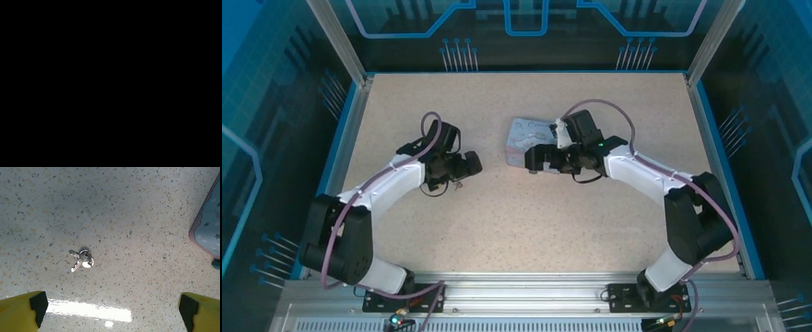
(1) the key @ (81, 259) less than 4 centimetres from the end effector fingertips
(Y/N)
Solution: N.
